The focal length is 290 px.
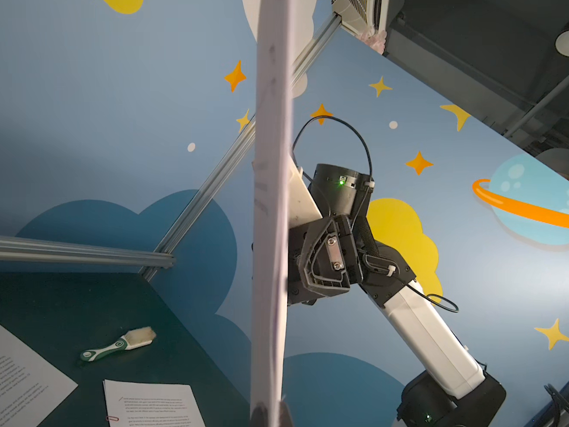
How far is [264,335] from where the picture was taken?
0.08 m

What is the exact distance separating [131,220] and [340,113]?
63.3 centimetres

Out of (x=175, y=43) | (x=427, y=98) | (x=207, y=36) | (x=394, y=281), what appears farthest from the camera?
(x=427, y=98)

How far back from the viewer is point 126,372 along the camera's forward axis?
21.20 inches

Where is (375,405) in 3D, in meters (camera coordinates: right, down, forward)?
(0.235, 0.465, 0.721)

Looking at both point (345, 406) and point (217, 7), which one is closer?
point (217, 7)

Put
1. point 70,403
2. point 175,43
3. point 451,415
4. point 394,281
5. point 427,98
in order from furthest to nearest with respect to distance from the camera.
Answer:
point 427,98 > point 175,43 > point 70,403 > point 451,415 > point 394,281

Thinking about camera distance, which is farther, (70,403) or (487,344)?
(487,344)

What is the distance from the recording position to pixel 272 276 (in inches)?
3.12

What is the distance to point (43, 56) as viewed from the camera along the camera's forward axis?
41.3 cm

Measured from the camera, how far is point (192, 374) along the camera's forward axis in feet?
2.21

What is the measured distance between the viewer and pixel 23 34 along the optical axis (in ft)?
1.26

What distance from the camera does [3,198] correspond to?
46.3 cm

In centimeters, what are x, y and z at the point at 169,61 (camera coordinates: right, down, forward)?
(-22.1, -26.6, 57.0)

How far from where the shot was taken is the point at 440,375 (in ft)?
1.26

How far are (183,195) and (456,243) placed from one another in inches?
29.33

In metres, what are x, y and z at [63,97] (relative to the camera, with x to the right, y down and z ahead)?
(-0.348, -0.169, 0.459)

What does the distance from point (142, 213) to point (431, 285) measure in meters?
0.77

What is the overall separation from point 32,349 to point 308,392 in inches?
24.65

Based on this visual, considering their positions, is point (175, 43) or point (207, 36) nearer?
point (175, 43)

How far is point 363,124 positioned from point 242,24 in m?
0.40

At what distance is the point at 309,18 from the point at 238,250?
616 millimetres

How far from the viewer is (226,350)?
2.654 feet
